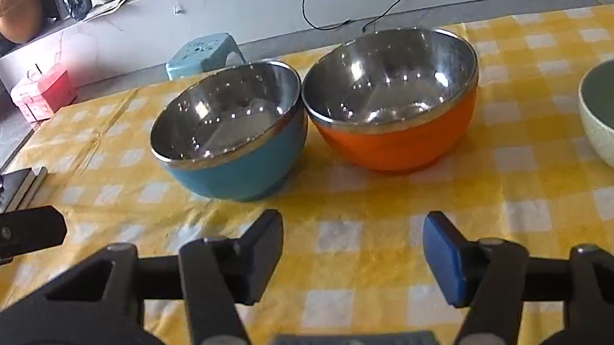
What horizontal direction, left or right, takes the blue bowl near column 202, row 136 to the orange bowl near column 391, row 99 in this picture? right
In the robot's view, is the orange bowl near column 391, row 99 narrower than 2.4 inches? no
